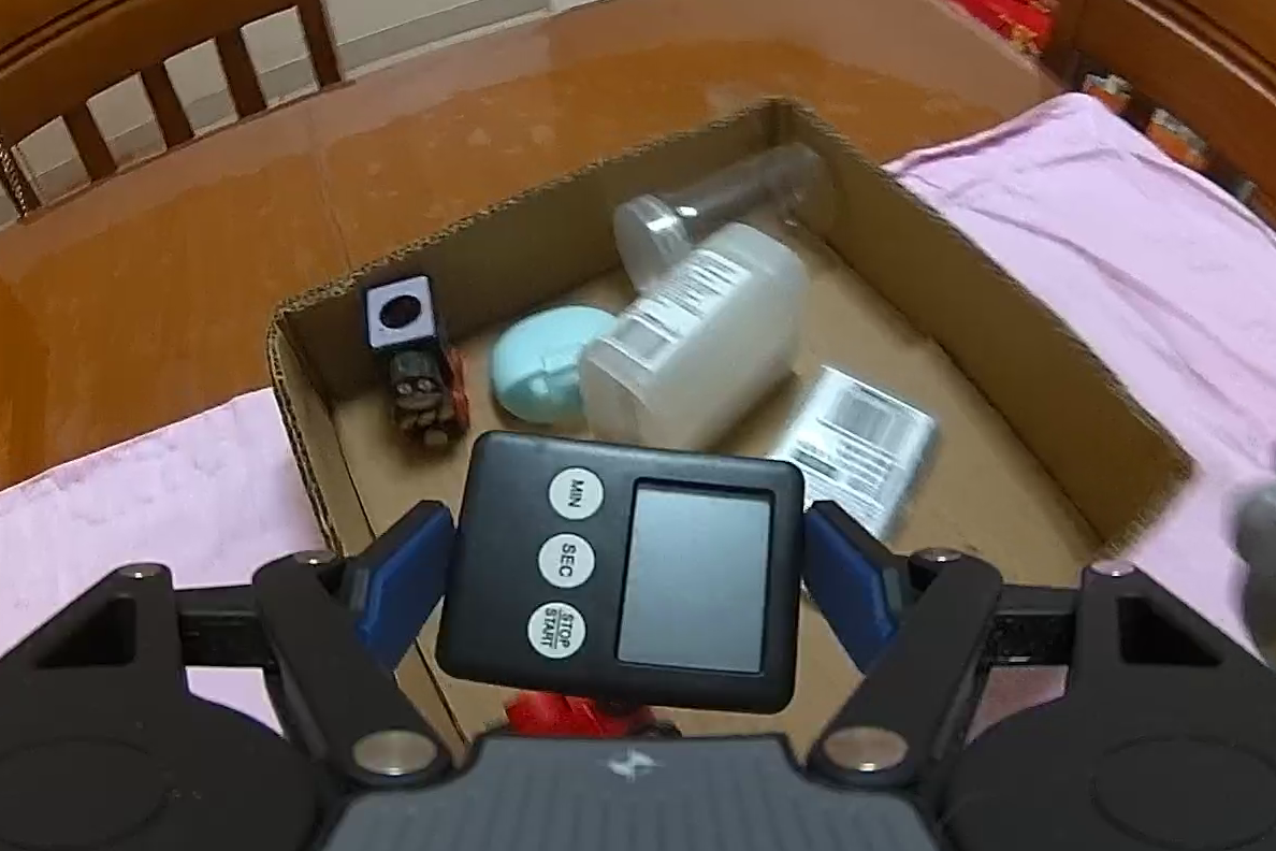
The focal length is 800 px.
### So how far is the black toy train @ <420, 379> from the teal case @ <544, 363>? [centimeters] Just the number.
5.0

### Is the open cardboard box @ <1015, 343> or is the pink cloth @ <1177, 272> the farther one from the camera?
pink cloth

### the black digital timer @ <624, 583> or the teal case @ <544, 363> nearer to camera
black digital timer

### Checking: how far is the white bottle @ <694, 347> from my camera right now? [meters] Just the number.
0.264

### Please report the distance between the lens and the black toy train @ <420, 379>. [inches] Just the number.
11.2

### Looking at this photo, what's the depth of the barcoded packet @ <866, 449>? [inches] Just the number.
11.1

